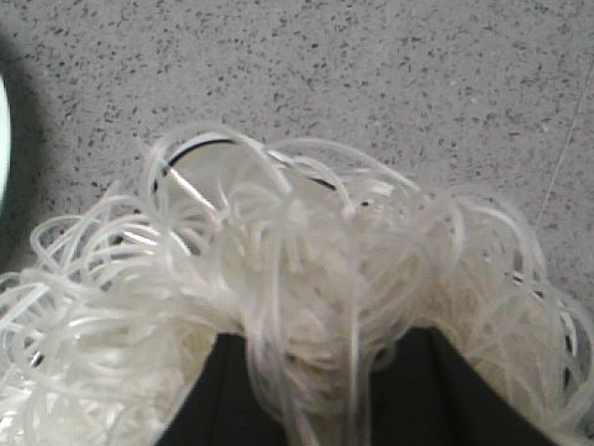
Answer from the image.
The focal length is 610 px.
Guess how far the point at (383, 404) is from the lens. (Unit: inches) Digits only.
3.4
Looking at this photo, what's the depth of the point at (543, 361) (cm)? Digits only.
14.1
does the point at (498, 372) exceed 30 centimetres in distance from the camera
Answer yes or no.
No
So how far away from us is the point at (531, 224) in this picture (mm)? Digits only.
229
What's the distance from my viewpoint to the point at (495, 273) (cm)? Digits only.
13.6
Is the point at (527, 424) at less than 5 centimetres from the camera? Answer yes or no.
No
